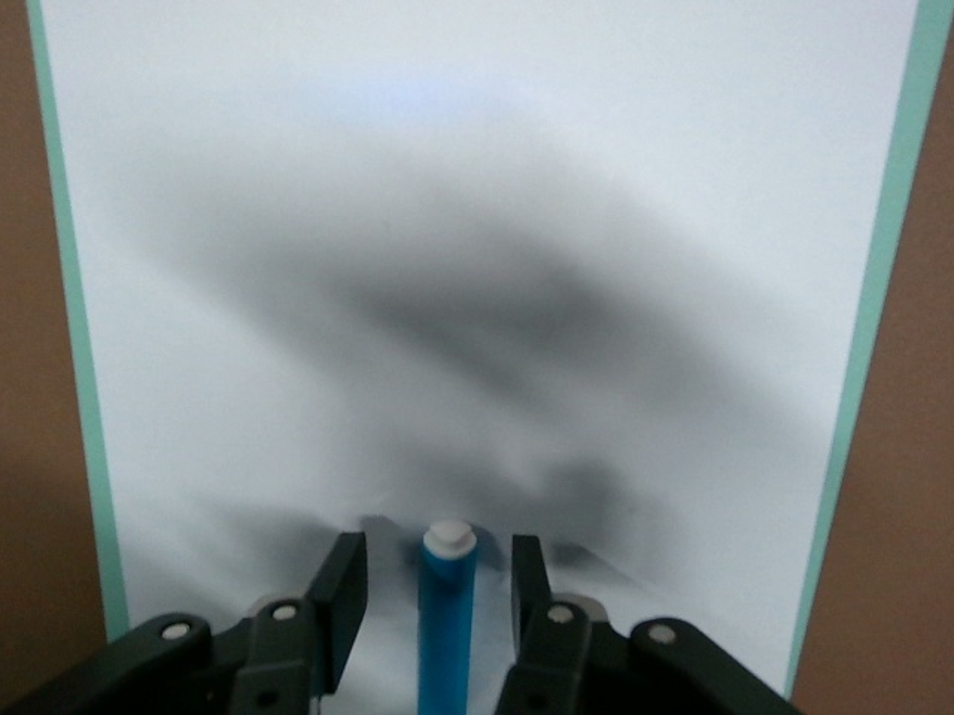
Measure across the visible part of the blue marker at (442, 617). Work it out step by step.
Real size ≈ 1.6 cm
Edges: (419, 617), (473, 618)
Size in pixels = √((473 − 419)² + (618 − 617)²) = 54 px
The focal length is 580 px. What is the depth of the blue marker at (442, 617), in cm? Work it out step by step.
Depth = focal length × real size ÷ size in pixels = 580 × 1.6 ÷ 54 = 17.2 cm
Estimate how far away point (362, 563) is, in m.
0.153
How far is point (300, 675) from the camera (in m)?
0.090
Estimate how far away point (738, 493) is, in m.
0.164
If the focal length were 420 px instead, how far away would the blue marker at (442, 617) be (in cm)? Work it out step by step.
Depth = focal length × real size ÷ size in pixels = 420 × 1.6 ÷ 54 = 12.4 cm
